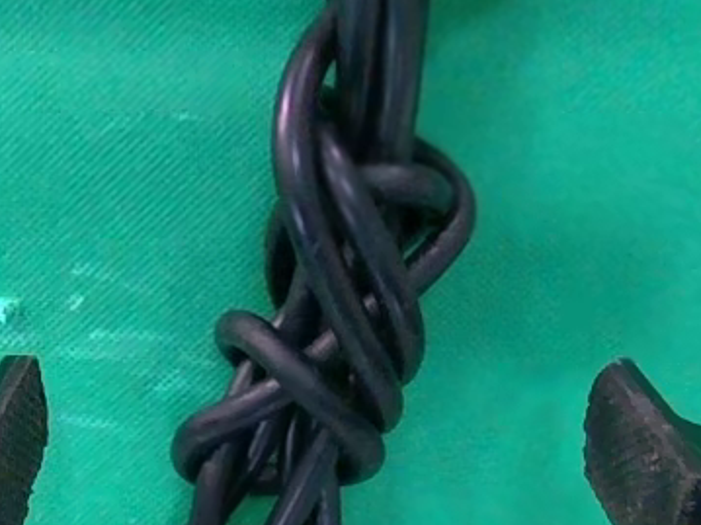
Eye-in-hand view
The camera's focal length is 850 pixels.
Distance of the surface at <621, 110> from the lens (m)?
About 0.174 m
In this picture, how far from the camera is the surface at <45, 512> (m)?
About 0.173 m
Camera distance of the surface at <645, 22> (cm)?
About 17.3 cm
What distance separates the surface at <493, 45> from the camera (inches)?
About 6.7 in
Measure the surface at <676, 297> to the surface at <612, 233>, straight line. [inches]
About 0.8 in
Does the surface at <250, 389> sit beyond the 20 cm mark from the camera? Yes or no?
No
